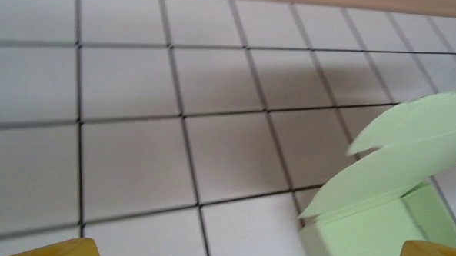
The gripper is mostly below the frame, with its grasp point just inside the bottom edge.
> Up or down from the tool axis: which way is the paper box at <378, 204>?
The gripper should go down.
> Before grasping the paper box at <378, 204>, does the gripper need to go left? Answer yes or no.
No
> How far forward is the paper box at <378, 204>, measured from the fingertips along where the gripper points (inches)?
About 8.1 in along the axis.
